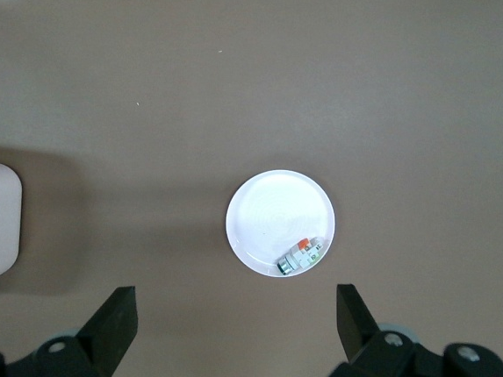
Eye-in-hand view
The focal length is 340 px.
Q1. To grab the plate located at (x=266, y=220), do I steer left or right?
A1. My answer: right.

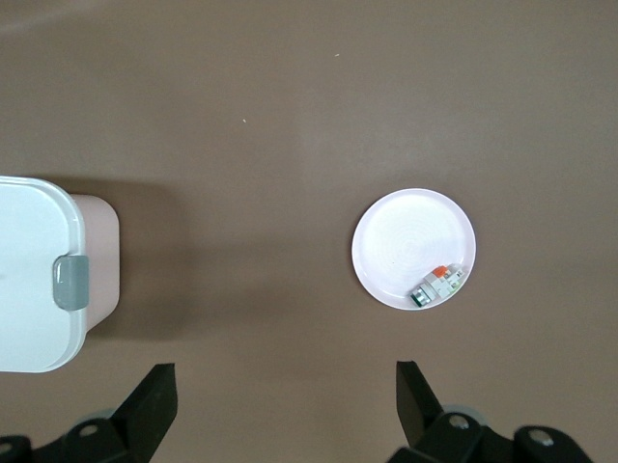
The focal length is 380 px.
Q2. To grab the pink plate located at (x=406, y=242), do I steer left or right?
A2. My answer: right.

